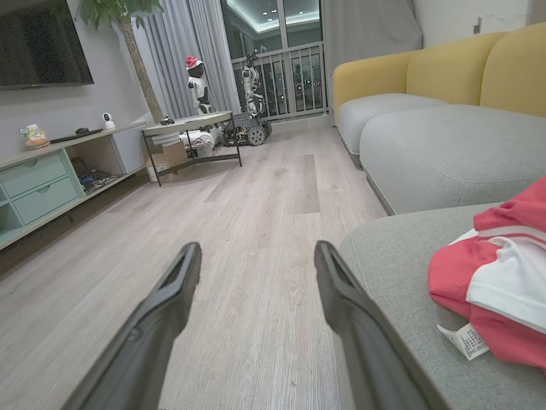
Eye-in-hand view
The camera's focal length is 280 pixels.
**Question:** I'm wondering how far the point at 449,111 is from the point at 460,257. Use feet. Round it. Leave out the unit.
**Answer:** 4

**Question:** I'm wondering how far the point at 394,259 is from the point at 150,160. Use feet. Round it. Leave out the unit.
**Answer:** 8

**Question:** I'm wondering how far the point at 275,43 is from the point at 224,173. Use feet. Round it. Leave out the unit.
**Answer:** 8

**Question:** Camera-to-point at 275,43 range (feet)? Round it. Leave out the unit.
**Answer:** 12

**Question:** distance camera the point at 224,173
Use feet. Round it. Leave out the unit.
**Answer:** 8

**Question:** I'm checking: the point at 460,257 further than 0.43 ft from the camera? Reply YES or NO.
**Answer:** YES.

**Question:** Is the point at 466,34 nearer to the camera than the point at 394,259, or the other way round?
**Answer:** point at 394,259

